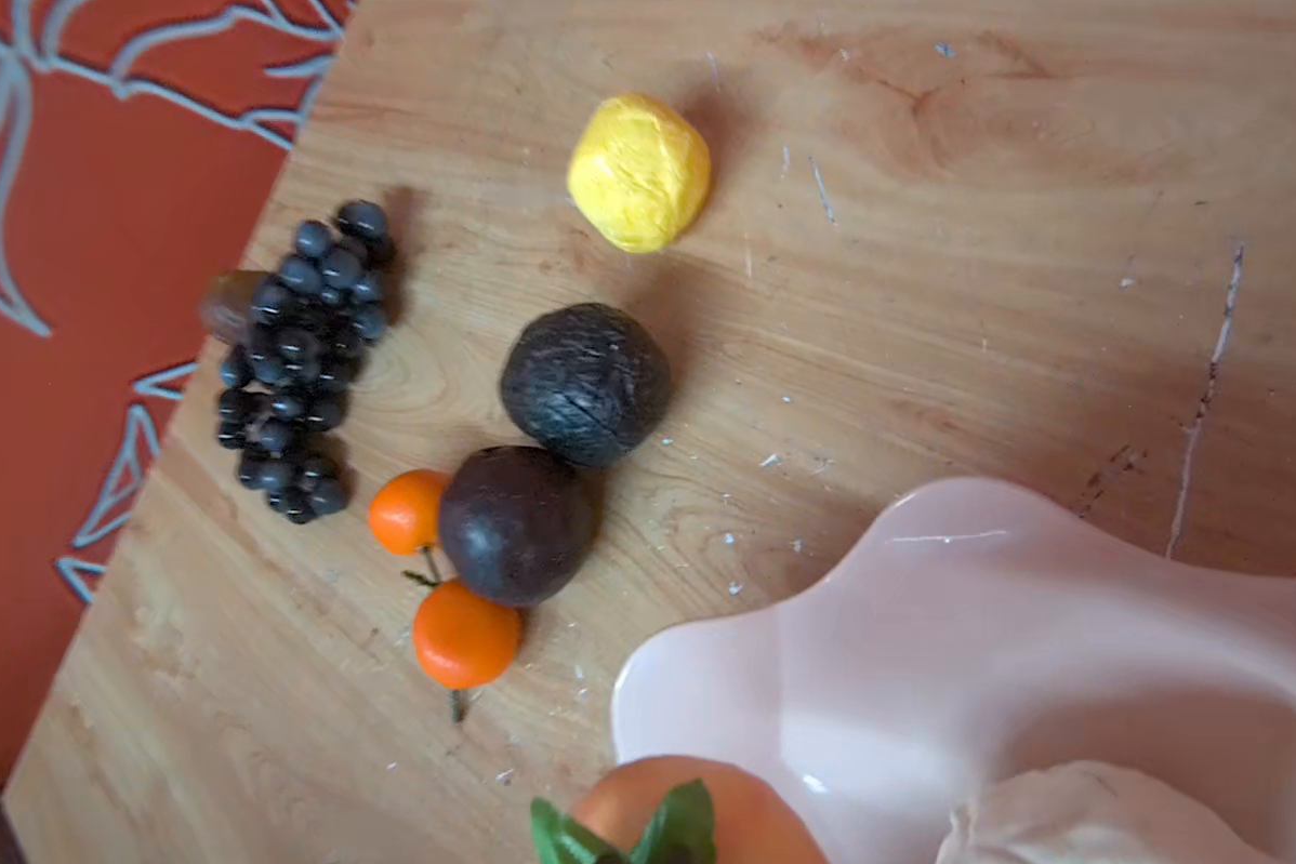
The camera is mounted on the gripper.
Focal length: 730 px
Where along the depth axis is the lemon at (643, 156), counting from the camera? Give it in m.
Answer: 0.283
Hey, how wide's the lemon at (643, 156)? Give it in m.
Answer: 0.053
